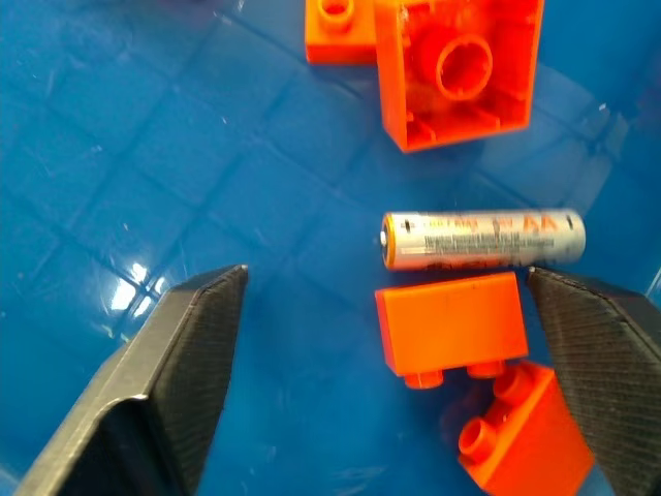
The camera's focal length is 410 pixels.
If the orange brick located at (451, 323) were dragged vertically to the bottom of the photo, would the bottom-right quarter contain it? yes
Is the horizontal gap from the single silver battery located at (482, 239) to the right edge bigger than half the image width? no
